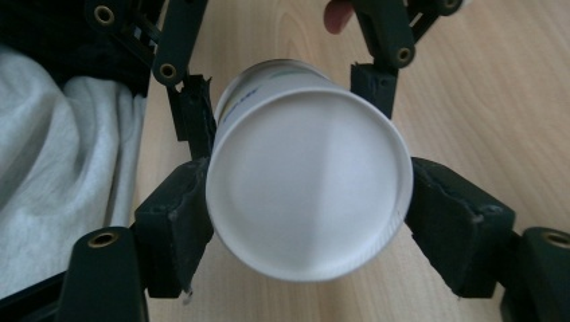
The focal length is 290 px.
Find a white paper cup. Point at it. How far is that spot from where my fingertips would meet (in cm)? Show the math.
Where the fingertips would meet: pixel (307, 183), depth ≈ 11.2 cm
White paper cup: pixel (309, 181), depth ≈ 7.6 cm
Ahead = object depth - fingertip depth = 7.6 - 11.2 = -3.6 cm
Right of the fingertips ≈ -0.2 cm
Down from the fingertips ≈ -0.3 cm
Total distance = sqrt(ahead^2 + right^2 + down^2) = sqrt((-3.6)^2 + (-0.2)^2 + (-0.3)^2) = 3.6 cm
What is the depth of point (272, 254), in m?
0.081
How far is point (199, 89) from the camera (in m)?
0.102
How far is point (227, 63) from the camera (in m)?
0.248
